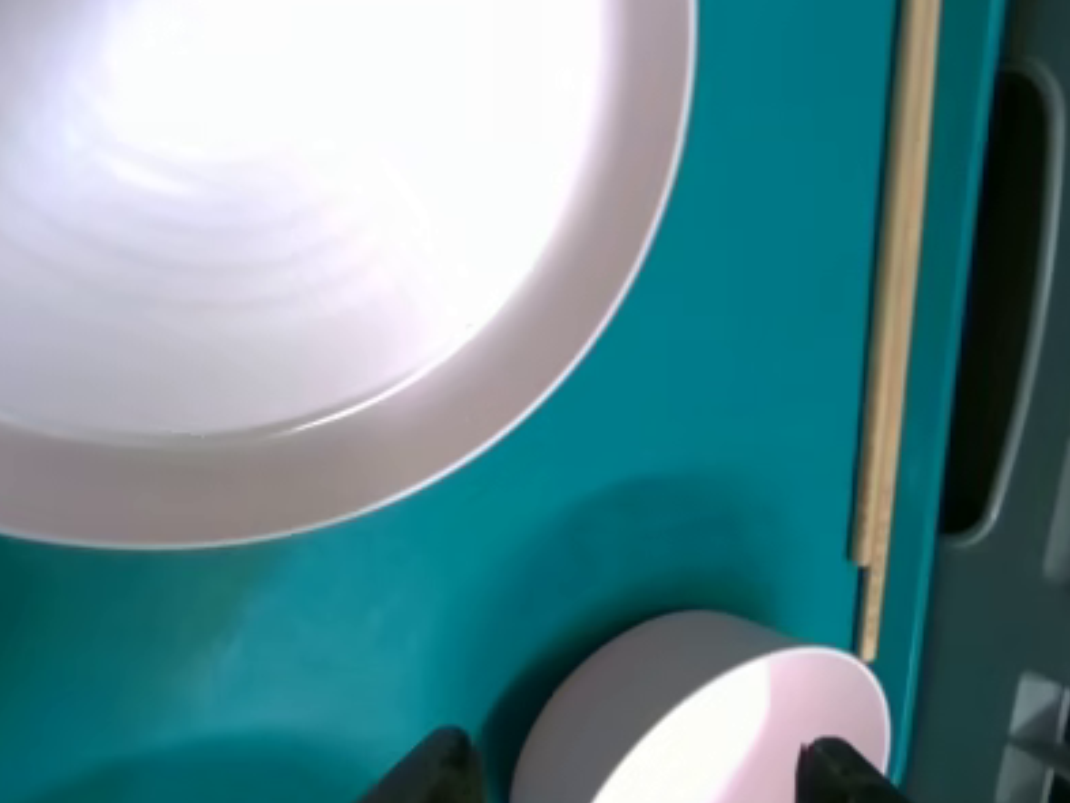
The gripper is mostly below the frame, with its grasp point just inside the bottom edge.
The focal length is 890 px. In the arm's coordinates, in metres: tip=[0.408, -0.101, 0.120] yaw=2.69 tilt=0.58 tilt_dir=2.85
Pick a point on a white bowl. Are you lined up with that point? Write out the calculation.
White bowl: at (654, 779)
Where the gripper would land: (339, 453)
Error right in the picture ≈ 0.087 m
Error up in the picture ≈ -0.132 m
Picture right, in the arm's axes = (cos(yaw), sin(yaw)) = (cos(2.69), sin(2.69)) = (-0.900, 0.436)
Picture up, in the arm's axes = (-sin(yaw), cos(yaw)) = (-0.436, -0.900)
Move = error right × picture right + error up × picture up = 0.087 × (-0.900, 0.436) + (-0.132) × (-0.436, -0.900) = (-0.021, 0.157) m
Target = tip + move = (0.408, -0.101) + (-0.021, 0.157) = (0.387, 0.056) m
Distance to move = √((-0.021)² + 0.157²) = 0.158 m
Lined up (within 0.02 m)? 0.158 ≥ 0.02, so no
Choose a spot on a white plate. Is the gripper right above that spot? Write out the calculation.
White plate: at (213, 216)
Where the gripper would land: (339, 453)
Error right in the picture ≈ -0.017 m
Error up in the picture ≈ 0.049 m
Picture right, in the arm's axes = (cos(yaw), sin(yaw)) = (cos(2.69), sin(2.69)) = (-0.900, 0.436)
Picture up, in the arm's axes = (-sin(yaw), cos(yaw)) = (-0.436, -0.900)
Move = error right × picture right + error up × picture up = -0.017 × (-0.900, 0.436) + 0.049 × (-0.436, -0.900) = (-0.006, -0.052) m
Target = tip + move = (0.408, -0.101) + (-0.006, -0.052) = (0.402, -0.153) m
Distance to move = √((-0.006)² + (-0.052)²) = 0.052 m
Lined up (within 0.02 m)? 0.052 ≥ 0.02, so no
